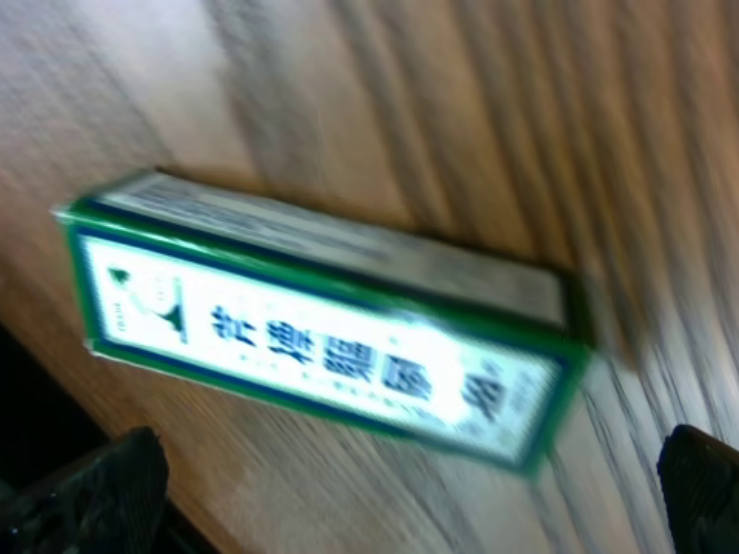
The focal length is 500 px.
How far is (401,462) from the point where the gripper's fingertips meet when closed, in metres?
0.042

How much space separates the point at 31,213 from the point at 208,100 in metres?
0.058

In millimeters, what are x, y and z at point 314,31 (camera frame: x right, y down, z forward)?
(-9, -43, 89)

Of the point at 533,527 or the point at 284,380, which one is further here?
the point at 533,527

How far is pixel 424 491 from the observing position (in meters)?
0.137

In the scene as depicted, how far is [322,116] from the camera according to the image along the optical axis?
96 mm

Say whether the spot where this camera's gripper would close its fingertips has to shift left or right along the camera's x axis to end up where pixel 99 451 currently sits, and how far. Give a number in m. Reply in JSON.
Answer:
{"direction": "left", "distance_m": 0.052}

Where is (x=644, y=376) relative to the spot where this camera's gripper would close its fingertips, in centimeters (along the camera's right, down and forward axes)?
(5.1, -1.2, 0.8)

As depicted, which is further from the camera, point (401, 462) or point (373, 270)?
point (401, 462)

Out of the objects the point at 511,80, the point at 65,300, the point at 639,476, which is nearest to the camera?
the point at 511,80

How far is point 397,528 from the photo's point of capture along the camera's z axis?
0.147 metres

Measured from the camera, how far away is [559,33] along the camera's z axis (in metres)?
0.078

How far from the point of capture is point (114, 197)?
0.308ft

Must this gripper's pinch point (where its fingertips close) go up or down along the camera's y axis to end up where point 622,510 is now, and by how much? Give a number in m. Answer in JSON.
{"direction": "down", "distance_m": 0.026}

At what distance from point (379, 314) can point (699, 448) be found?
5.9cm

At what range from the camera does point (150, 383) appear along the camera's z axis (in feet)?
0.471

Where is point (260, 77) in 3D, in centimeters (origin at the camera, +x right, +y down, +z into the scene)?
(-2.0, -3.7, 9.6)

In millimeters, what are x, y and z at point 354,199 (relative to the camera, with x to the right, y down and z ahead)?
(-3, -16, 102)

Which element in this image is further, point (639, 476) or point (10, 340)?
point (10, 340)

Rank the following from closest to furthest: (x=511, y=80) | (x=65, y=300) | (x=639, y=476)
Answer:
1. (x=511, y=80)
2. (x=639, y=476)
3. (x=65, y=300)

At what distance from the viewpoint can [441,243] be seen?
0.315 feet

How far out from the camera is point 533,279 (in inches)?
3.51

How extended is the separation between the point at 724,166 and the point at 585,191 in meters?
0.023

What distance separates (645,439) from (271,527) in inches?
4.60

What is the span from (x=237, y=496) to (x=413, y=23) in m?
0.142

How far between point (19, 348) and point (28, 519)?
0.095 meters

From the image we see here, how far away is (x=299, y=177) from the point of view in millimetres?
103
